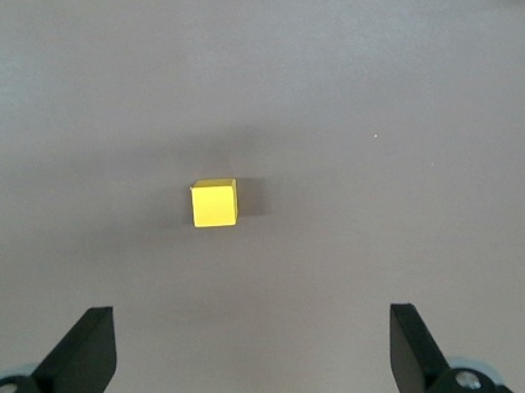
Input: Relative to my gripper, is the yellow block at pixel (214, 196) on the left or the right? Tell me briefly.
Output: Compared with the jaws, the yellow block at pixel (214, 196) is off to the left.
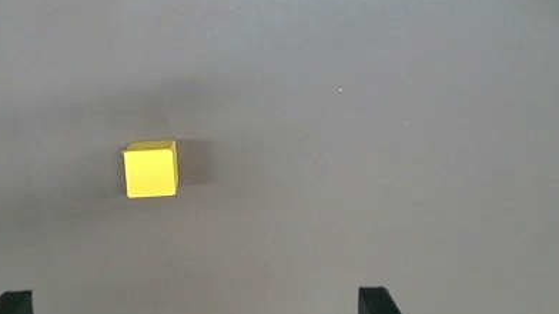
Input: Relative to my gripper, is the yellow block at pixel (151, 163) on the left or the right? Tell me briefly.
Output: Compared with the jaws, the yellow block at pixel (151, 163) is off to the left.
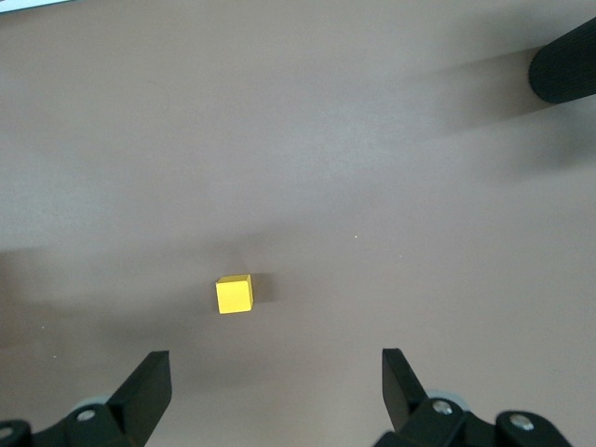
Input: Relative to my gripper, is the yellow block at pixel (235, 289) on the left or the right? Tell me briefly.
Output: Compared with the jaws, the yellow block at pixel (235, 289) is off to the left.
